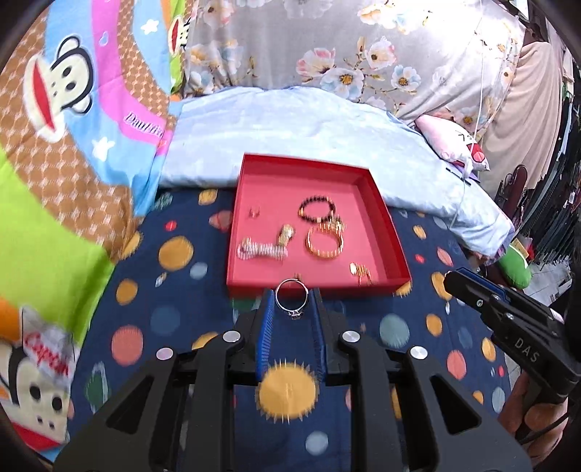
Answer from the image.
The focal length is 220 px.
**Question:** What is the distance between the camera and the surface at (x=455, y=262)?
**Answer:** The z-distance from the camera to the surface at (x=455, y=262) is 15 inches.

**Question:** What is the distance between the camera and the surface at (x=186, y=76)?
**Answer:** The z-distance from the camera to the surface at (x=186, y=76) is 29 inches.

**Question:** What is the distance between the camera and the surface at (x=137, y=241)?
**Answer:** The z-distance from the camera to the surface at (x=137, y=241) is 12 inches.

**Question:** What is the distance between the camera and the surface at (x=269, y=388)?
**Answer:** The z-distance from the camera to the surface at (x=269, y=388) is 8 inches.

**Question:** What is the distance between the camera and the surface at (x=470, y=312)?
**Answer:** The z-distance from the camera to the surface at (x=470, y=312) is 12 inches.

